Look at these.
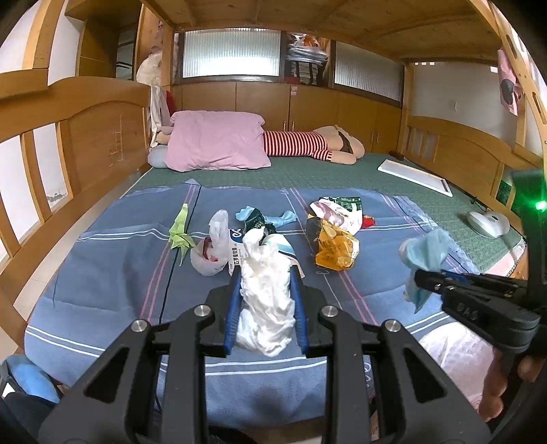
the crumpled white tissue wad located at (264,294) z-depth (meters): 0.09
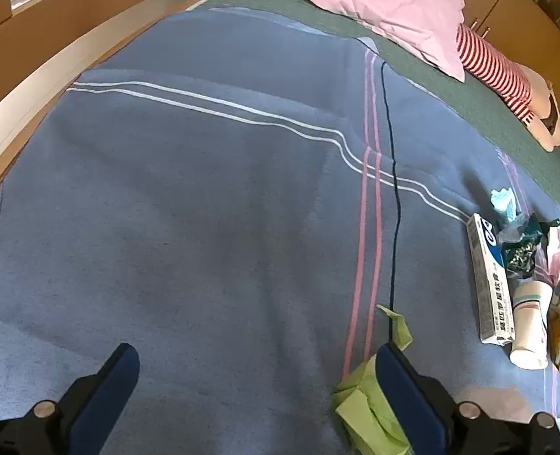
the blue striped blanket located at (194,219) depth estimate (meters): 0.20
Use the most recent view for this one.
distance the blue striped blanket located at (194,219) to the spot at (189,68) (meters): 0.19
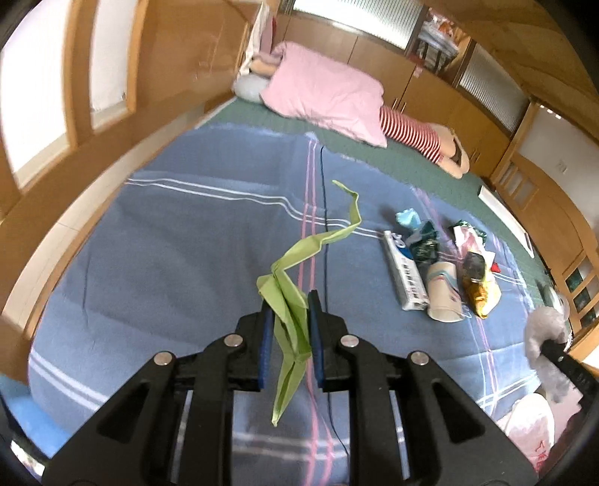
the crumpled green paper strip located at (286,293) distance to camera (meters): 0.11
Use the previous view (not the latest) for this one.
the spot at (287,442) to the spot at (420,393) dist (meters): 0.11
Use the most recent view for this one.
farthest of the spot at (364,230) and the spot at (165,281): spot at (364,230)
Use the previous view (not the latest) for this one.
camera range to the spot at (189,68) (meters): 0.28
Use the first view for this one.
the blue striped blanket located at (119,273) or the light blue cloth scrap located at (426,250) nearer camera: light blue cloth scrap
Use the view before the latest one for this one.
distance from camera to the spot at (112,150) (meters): 0.20
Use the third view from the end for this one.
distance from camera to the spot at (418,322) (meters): 0.26
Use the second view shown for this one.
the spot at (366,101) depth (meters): 0.35
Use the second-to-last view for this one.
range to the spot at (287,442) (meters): 0.14
